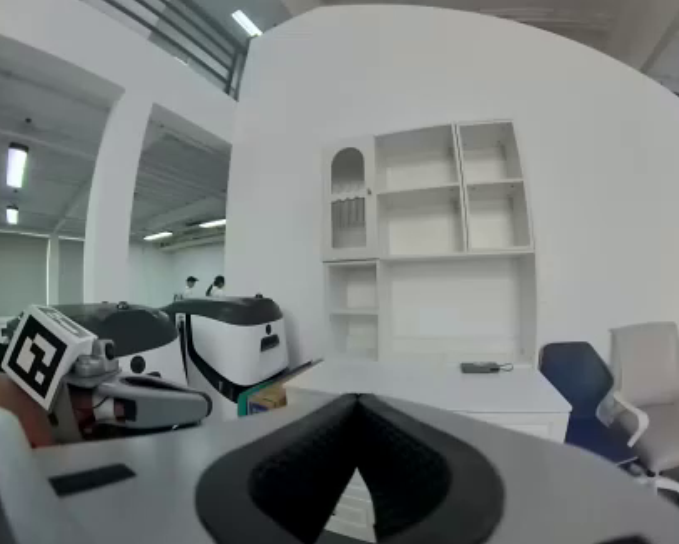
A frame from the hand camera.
### Find the depth of the desk seen at <452, 385>. Reply in plain English.
It's about 0.851 m away.

### Find the depth of the spot at pixel <427, 189>. Reply in plain English.
It's about 1.115 m away.

### Find the depth of the spot at pixel <514, 322>. Reply in plain English.
It's about 1.113 m away.

### Find the depth of the spot at pixel <400, 215>. Reply in plain English.
It's about 1.381 m away.

